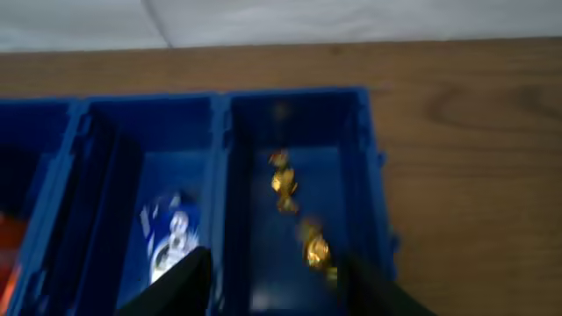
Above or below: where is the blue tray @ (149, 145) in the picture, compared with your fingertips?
above
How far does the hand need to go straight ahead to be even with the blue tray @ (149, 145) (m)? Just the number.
0.161
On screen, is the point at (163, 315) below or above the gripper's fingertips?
below
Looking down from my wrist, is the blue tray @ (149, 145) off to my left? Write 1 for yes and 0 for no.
1
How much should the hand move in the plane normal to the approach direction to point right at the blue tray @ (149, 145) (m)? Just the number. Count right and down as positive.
[-0.121, 0.037]
